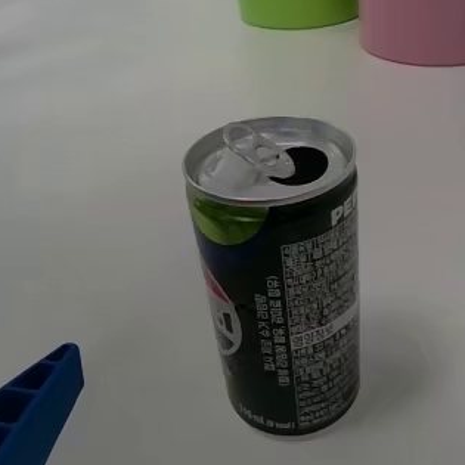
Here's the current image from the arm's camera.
From the camera, how far is the can seen at [273, 282]? Tell me briefly.
168 mm or so.
Could you tell me whether the can seen at [273, 282] would fit into a gap 22 mm wide?
no
Before I go further, how long is the can seen at [273, 282]? Tell me briefly.
Looks like 112 mm.
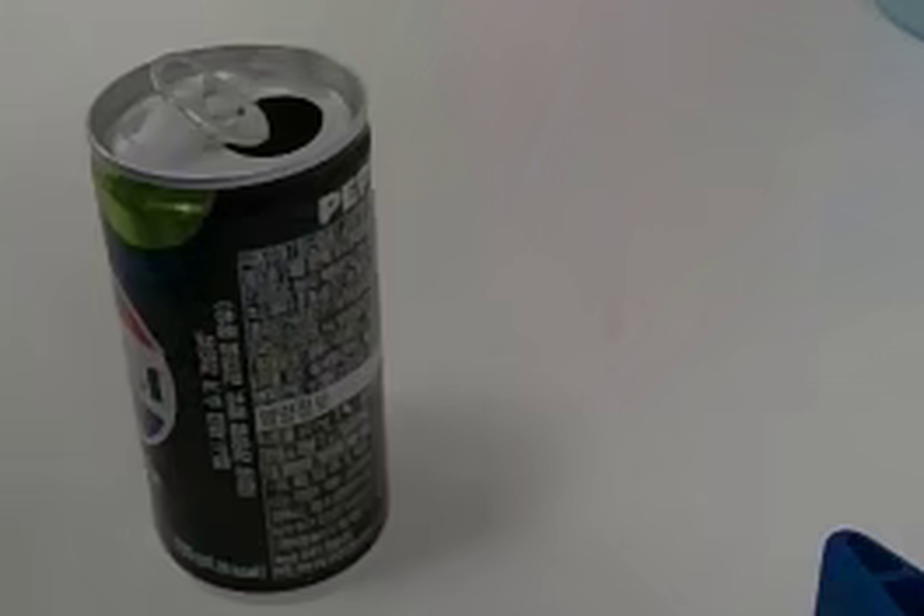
From the camera, how far is the can seen at [250, 320]? Tell me briefly.
249 mm or so.
